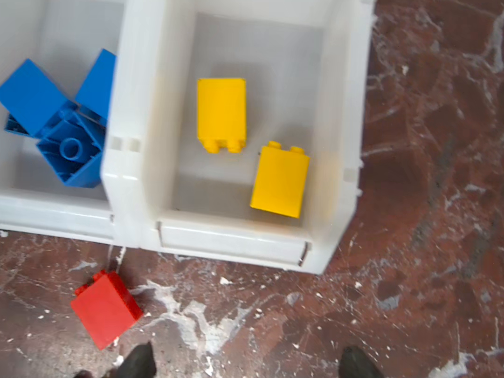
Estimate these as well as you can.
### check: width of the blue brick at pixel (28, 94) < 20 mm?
no

